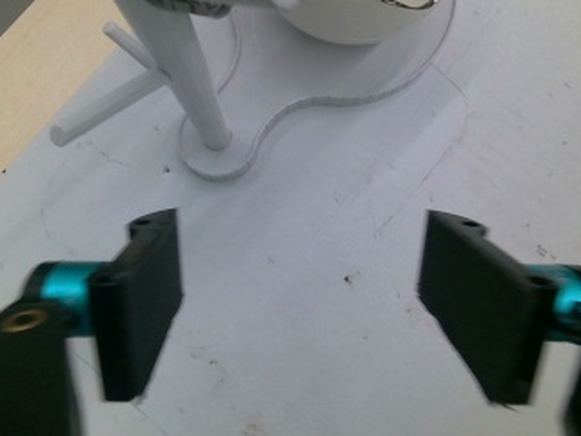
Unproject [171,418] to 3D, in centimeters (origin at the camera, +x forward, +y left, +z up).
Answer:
(27.2, 8.4, -14.2)

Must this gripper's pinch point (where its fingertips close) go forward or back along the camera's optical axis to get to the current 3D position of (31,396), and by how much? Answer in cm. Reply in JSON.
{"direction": "back", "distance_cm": 6.3}

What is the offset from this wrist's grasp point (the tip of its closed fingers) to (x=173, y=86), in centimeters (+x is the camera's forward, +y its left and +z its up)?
(5.4, 5.3, 6.5)

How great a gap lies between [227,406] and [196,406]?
0.022 meters

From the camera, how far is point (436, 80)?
307 mm

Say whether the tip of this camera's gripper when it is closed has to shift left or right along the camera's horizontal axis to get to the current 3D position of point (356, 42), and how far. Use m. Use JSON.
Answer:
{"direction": "right", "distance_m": 0.040}

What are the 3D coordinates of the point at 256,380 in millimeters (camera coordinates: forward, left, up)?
(278, 24, -115)

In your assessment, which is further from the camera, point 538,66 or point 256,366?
point 538,66

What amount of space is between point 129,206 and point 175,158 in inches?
1.89

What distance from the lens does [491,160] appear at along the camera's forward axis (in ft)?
0.999

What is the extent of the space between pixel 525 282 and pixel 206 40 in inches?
10.91

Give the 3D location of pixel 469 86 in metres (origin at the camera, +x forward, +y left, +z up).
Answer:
(0.308, -0.135, 0.100)

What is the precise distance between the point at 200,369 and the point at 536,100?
0.321 metres

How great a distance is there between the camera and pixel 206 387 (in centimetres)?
27.5

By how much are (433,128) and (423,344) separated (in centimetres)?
15.9

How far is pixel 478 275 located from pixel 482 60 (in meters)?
0.281

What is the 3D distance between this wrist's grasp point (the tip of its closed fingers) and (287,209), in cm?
17.7

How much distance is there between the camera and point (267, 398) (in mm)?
278

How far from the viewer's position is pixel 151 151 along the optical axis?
0.936 feet

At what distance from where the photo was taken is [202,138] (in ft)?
0.905

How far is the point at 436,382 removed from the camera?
28.8cm

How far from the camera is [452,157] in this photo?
30.3 cm

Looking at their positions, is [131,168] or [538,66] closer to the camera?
[131,168]

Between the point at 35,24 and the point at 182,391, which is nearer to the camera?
the point at 182,391

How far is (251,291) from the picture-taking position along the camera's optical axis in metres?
0.283
